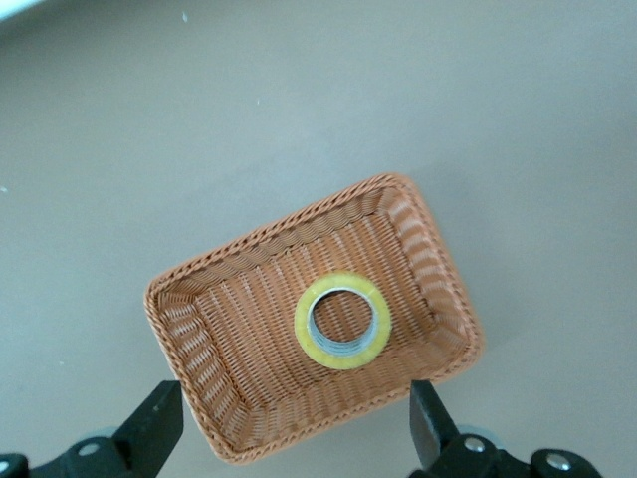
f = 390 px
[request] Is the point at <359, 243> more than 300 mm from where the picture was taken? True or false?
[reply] True.
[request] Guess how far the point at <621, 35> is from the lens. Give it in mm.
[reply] About 472 mm.
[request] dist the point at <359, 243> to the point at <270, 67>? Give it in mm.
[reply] About 251 mm.
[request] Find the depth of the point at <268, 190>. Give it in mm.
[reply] About 493 mm.
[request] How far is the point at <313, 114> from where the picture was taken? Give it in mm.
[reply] About 488 mm.
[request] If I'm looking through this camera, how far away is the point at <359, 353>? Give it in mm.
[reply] About 436 mm.
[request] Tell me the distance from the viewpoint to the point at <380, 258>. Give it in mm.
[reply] About 484 mm.
